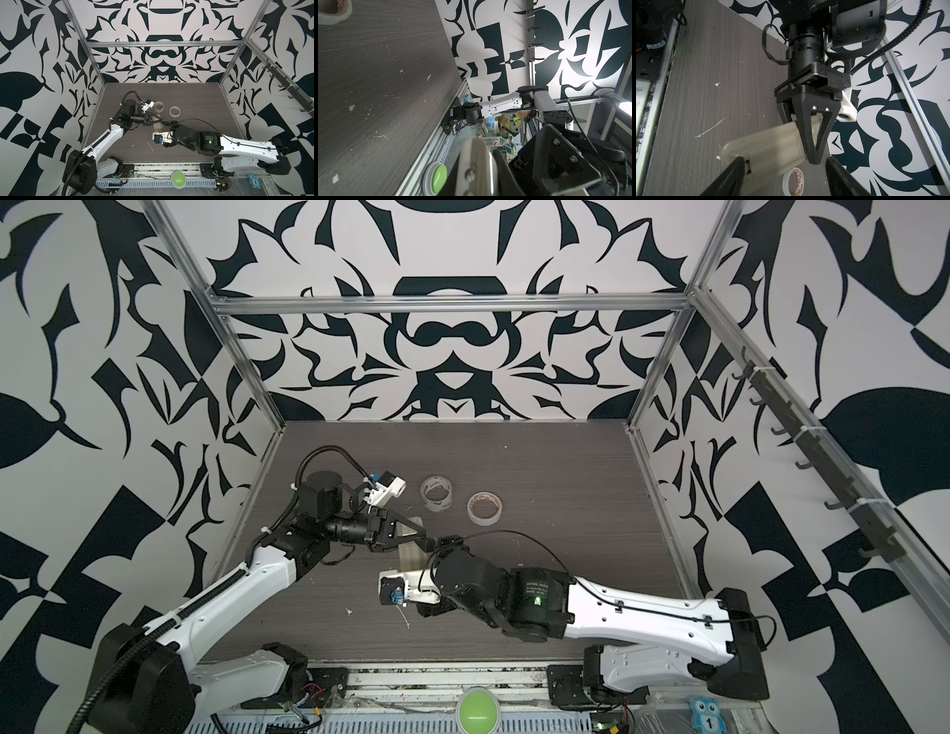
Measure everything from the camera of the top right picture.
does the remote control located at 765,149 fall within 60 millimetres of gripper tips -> yes
